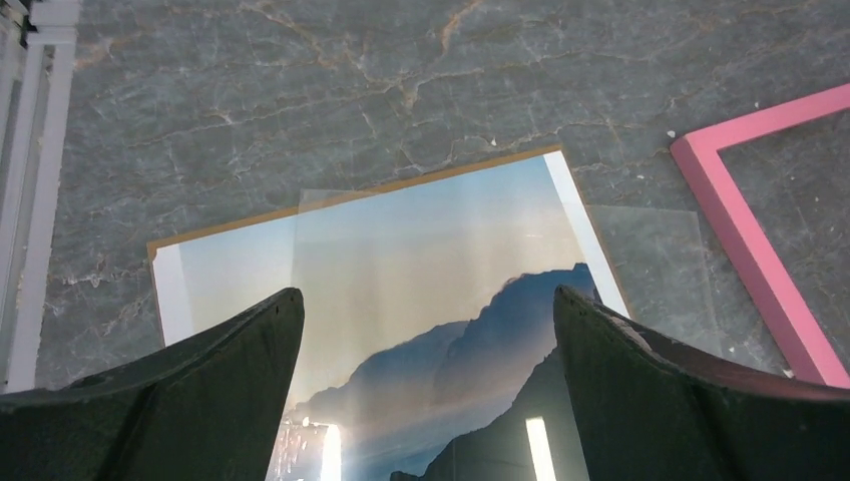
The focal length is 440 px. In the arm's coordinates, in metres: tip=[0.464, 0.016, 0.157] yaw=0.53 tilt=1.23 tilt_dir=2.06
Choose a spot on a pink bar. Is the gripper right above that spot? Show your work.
Pink bar: pixel (816, 365)
Spot straight below the gripper: (405, 344)
Offset right in the image ≈ 0.286 m
Offset up in the image ≈ -0.015 m
Image right, in the arm's axes = (cos(yaw), sin(yaw)) = (cos(0.53), sin(0.53)) = (0.863, 0.506)
Image up, in the arm's axes = (-sin(yaw), cos(yaw)) = (-0.506, 0.863)
Move = offset right * image right + offset up * image up = 0.286 * (0.863, 0.506) + (-0.015) * (-0.506, 0.863) = (0.254, 0.132) m
Target = tip + move = (0.464, 0.016) + (0.254, 0.132) = (0.718, 0.148) m
Length of the move = sqrt(0.254^2 + 0.132^2) = 0.286 m
Lined up (within 0.02 m)? 0.286 >= 0.02, so no
